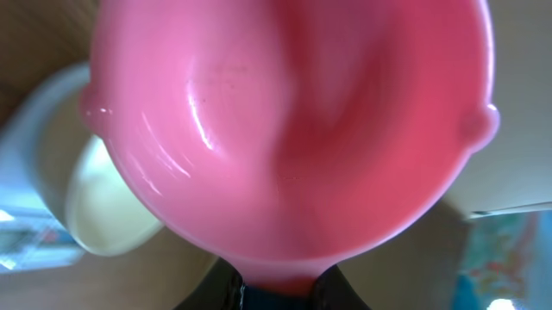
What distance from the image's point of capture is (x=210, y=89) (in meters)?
0.105

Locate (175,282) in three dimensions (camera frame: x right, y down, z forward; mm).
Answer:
(-272, 343, 750)

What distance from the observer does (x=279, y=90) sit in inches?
4.42

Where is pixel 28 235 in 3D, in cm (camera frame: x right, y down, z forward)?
(-22.7, 7.3, 25.3)

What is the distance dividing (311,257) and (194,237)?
0.033 m

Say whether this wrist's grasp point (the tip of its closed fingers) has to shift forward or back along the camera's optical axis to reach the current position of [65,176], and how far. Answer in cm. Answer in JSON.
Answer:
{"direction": "forward", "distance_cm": 9.2}

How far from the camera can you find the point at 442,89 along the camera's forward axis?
93mm

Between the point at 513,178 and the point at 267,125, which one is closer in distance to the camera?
the point at 267,125

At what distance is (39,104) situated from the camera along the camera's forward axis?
214 millimetres

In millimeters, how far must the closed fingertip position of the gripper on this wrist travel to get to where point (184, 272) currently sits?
787

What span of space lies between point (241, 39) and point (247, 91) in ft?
0.063

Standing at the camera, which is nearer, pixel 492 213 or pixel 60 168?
pixel 60 168

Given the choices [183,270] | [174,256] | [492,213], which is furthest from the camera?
[492,213]

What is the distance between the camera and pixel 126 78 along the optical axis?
0.082m

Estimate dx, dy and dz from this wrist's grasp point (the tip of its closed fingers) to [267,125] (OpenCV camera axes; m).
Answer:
(-0.002, -0.046, 0.018)

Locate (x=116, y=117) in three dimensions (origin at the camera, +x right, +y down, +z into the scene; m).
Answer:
(-0.046, -0.011, 0.080)

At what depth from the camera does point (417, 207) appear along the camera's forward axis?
0.292 ft

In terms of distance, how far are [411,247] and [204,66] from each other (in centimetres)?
90.2

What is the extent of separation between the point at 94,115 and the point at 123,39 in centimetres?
2.4

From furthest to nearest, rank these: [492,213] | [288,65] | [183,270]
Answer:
[492,213], [183,270], [288,65]

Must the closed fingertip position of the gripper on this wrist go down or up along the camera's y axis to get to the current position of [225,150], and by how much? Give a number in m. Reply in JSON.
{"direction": "up", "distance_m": 0.036}

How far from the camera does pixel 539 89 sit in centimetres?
45.6

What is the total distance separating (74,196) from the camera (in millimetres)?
187

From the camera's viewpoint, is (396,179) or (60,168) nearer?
(396,179)

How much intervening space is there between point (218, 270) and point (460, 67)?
0.095 m

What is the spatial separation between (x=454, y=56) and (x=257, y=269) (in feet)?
0.292

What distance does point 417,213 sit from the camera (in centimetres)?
8.8
